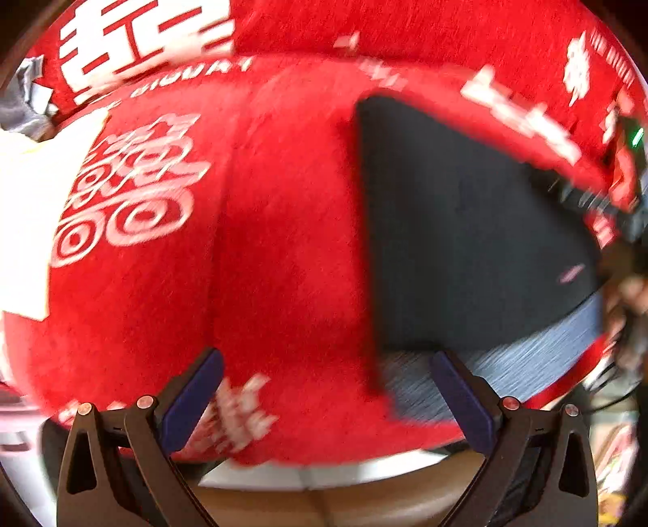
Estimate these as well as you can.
farther from camera: the surface at 289,184 than the surface at 232,380?
yes
Using depth, how far is the surface at 154,253 from the surface at 244,397?
About 5.0 in.
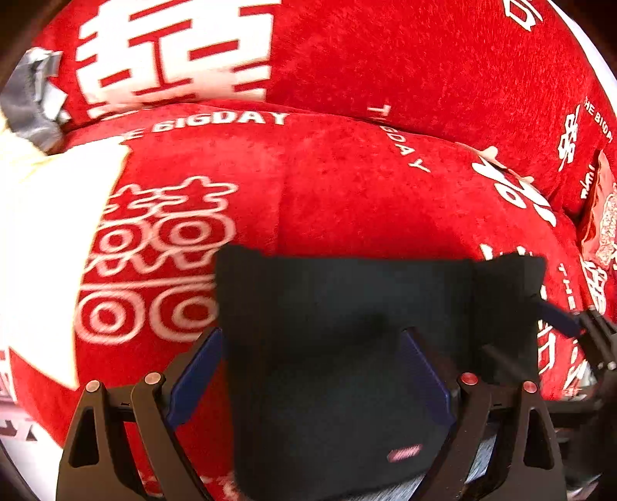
farther from camera: the surface at 351,189 than the surface at 383,271?
yes
Using depth, how far is the surface at 263,446 from the surface at 272,413?
About 0.9 in.
